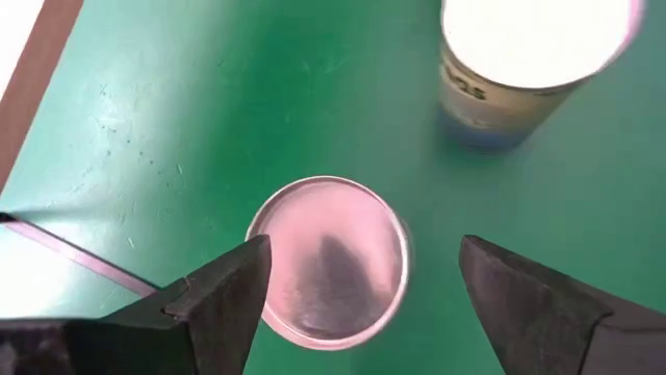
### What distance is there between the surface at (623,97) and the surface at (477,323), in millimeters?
About 162 mm.

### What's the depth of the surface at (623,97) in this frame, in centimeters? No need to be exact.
It's roughly 20 cm from the lens.

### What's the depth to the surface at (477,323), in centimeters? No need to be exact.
20 cm or so.

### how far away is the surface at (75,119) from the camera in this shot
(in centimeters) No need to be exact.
Close to 30 cm.

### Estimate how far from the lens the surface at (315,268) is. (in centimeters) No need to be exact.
I'd estimate 13 cm.

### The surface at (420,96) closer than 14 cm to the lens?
no

